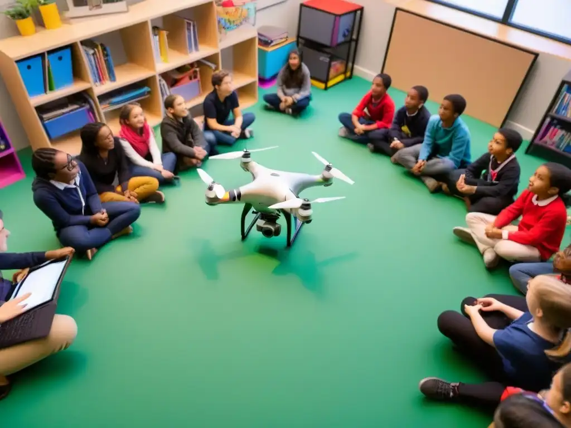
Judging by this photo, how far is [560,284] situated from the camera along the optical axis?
171 centimetres

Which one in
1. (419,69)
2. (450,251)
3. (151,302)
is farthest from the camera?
(419,69)

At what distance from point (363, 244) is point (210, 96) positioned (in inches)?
71.6

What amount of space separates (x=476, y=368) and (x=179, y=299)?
1.68m

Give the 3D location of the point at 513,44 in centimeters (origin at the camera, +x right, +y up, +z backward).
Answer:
(203, 151, -374)

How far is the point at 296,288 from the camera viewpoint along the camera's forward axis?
8.41ft

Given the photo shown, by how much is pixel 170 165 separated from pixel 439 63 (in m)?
2.89

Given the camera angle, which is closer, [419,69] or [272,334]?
[272,334]

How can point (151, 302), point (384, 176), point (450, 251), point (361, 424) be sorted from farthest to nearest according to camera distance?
point (384, 176)
point (450, 251)
point (151, 302)
point (361, 424)

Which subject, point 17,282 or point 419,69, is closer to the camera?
point 17,282

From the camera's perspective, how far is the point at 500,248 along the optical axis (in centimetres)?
267

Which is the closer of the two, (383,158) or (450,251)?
(450,251)

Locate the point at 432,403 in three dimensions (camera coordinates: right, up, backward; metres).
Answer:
(0.73, -0.94, -2.08)

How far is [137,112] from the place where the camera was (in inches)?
115

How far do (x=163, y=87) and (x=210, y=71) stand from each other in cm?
52

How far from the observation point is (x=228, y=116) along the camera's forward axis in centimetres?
390

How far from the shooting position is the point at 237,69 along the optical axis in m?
4.42

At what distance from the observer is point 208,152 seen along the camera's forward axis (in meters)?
3.55

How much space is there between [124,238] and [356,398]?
5.82ft

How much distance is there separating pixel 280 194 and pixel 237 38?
219cm

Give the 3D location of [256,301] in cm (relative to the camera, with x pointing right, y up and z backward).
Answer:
(-17, -52, -248)

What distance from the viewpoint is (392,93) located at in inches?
182

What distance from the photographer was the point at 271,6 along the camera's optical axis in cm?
450
